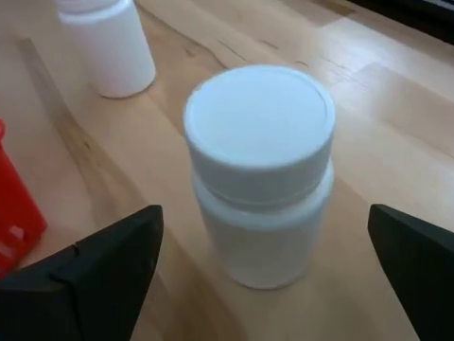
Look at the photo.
Question: Considering only width, is the cap seen at 260,110 narrow enough to pass between fingers opened to 6cm? Yes or no?
Answer: Yes

Question: Which vertical direction in the image is the bottle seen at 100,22 from the cap seen at 260,110? Answer up or down.
Answer: Up

Question: The bottle is fixed in place. Closer to the camera or farther from it: which way does the cap seen at 260,110 have to go to reach it?
Answer: Farther

Question: The bottle stays put; if you carried the cap seen at 260,110 there, would you move it right or left across the image?
Answer: Left

